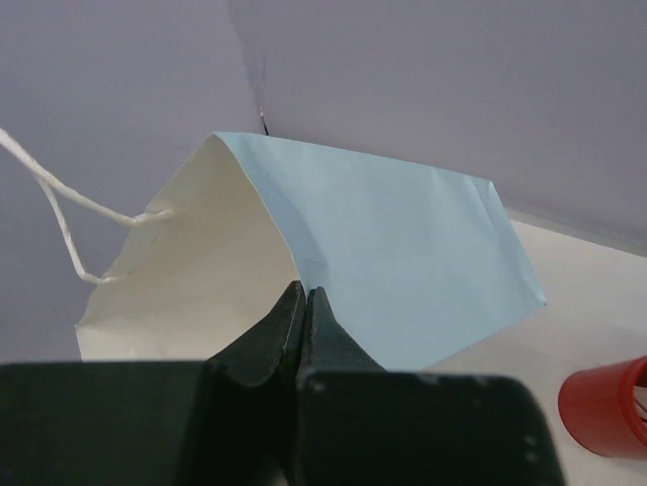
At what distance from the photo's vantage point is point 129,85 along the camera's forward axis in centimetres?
40.5

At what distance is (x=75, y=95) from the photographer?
35.2 centimetres

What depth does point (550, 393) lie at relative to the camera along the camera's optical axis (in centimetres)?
53.1

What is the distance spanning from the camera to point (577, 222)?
625 millimetres

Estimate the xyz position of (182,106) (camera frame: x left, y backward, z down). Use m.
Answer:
(0.173, -0.493, -0.175)

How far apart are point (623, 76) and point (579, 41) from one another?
0.06 m

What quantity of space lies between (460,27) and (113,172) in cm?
40.0

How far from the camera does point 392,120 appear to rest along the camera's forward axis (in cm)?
58.8

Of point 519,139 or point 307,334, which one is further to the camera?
point 519,139

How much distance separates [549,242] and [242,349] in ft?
2.15

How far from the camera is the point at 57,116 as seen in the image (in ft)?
1.12

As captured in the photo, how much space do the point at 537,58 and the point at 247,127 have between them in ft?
1.41

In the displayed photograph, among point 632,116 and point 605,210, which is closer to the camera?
point 632,116

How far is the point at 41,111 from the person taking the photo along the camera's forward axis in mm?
328

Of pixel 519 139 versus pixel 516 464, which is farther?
pixel 519 139

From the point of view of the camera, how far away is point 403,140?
615 mm

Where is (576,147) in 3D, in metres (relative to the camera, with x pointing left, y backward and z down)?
(-0.322, -0.496, -0.126)
